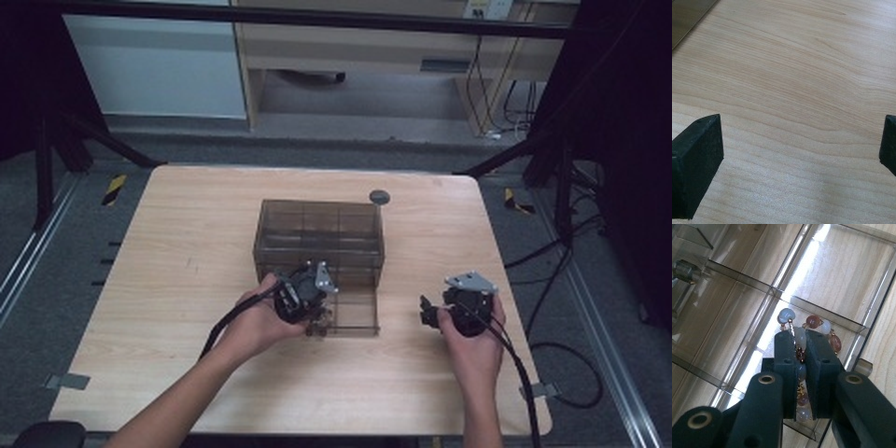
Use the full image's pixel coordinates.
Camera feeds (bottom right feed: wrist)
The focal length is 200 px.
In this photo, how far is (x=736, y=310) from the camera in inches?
6.02

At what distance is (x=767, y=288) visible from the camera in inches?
6.05

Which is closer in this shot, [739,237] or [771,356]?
[771,356]

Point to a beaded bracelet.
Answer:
[803, 346]

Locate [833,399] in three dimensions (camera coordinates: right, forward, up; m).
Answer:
(0.020, 0.081, -0.025)

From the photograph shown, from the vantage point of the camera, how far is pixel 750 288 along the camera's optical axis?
0.155m

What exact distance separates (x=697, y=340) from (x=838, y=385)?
0.382 feet

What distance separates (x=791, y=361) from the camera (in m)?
0.082

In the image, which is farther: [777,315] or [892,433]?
[777,315]

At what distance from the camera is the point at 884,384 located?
0.432 feet

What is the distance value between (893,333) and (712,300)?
0.133 metres

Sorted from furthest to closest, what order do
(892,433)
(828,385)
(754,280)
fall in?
(754,280), (828,385), (892,433)

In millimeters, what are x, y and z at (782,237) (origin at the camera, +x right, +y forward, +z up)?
(-1, 162, 79)

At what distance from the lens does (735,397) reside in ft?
0.459

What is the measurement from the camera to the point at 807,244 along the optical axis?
15.8 cm

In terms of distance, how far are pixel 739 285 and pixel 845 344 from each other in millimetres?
91

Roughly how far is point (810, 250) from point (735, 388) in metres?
0.118

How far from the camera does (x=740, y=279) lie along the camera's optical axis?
157 mm
